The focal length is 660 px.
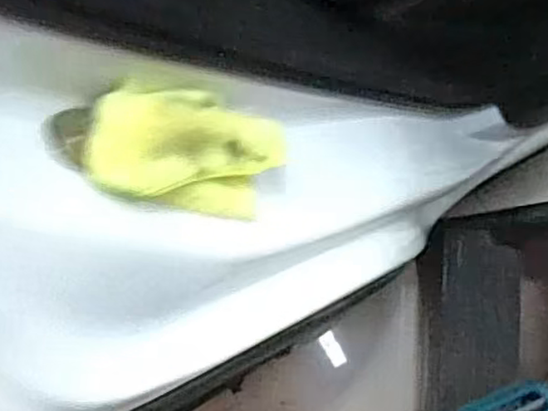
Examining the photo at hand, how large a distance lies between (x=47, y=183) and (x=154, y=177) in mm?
60

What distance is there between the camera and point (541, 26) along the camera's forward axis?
2.873ft

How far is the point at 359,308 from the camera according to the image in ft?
4.086

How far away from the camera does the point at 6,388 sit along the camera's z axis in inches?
13.19

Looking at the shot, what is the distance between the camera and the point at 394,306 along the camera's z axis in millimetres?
1252

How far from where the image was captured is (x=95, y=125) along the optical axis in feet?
1.185

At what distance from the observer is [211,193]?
423 millimetres

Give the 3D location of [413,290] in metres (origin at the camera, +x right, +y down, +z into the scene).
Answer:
(0.269, 0.166, 1.268)

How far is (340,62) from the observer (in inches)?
30.61

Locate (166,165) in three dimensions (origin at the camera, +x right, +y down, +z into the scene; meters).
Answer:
(-0.061, -0.022, 0.382)

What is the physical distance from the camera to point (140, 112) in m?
0.361

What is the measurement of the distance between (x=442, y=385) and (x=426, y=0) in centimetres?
59.7

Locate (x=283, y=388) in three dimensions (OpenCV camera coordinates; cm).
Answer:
(1.8, 34.5, 121.6)

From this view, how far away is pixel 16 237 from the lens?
35.3 cm
